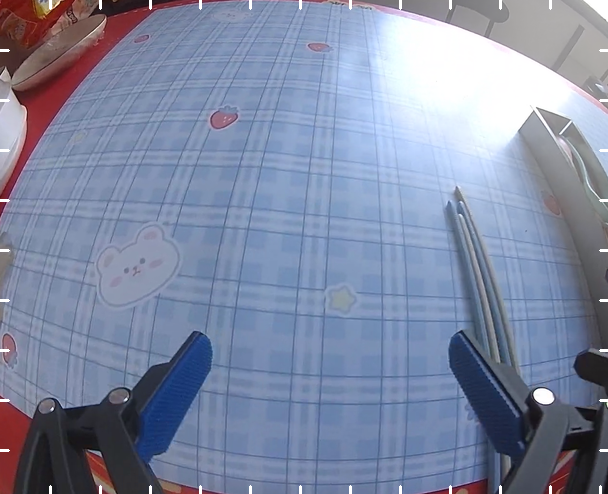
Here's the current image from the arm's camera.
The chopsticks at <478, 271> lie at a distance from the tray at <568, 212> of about 6.0 in.
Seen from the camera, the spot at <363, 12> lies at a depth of 14.2 in.
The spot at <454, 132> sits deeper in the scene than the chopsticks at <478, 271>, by 2.5 in.
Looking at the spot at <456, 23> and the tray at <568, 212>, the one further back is the spot at <456, 23>.
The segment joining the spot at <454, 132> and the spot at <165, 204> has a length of 10.2 in.
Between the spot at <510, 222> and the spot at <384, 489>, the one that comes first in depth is the spot at <384, 489>.
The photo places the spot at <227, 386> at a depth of 5.9 in.
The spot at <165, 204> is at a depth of 7.7 in.
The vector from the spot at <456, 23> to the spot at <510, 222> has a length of 43.7 in.
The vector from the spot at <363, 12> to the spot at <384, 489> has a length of 22.5 in.
